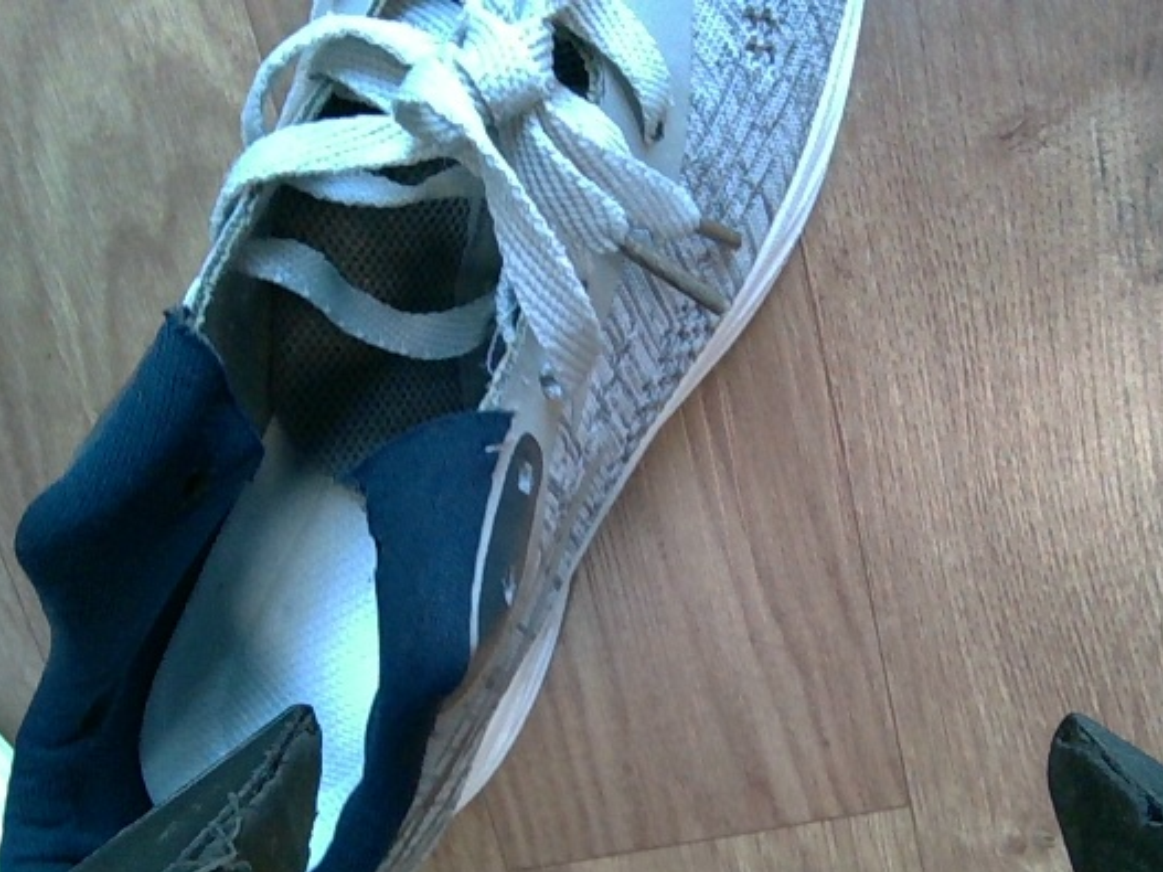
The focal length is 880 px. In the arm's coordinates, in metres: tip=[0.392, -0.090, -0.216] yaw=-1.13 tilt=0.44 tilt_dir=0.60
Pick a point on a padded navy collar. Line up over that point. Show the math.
Padded navy collar: pixel (131, 533)
Spot straight below the gripper: (680, 594)
Offset right in the image: about -0.068 m
Offset up in the image: about 0.021 m
Image right, in the arm's axes = (cos(yaw), sin(yaw)) = (cos(-1.13), sin(-1.13)) = (0.427, -0.904)
Image up, in the arm's axes = (-sin(yaw), cos(yaw)) = (0.904, 0.427)
Move = offset right * image right + offset up * image up = -0.068 * (0.427, -0.904) + 0.021 * (0.904, 0.427) = (-0.010, 0.070) m
Goal = tip + move = (0.392, -0.090) + (-0.010, 0.070) = (0.382, -0.020) m
Length of the move = sqrt((-0.010)^2 + 0.070^2) = 0.071 m
Lined up before moving (within 0.02 m)? 0.071 >= 0.02, so no
